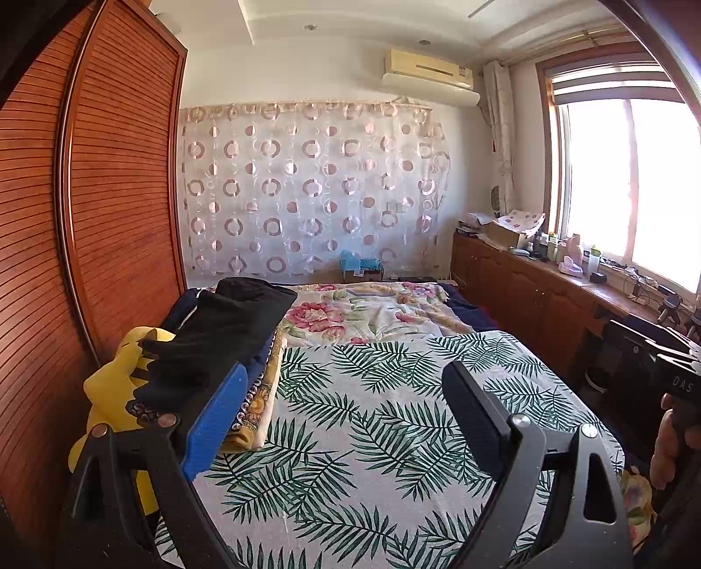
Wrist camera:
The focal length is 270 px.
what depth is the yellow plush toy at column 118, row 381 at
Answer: roughly 0.38 m
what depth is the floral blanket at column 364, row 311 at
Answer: roughly 1.22 m
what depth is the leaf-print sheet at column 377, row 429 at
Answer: roughly 0.34 m
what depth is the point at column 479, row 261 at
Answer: roughly 1.85 m
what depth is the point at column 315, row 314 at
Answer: roughly 1.18 m
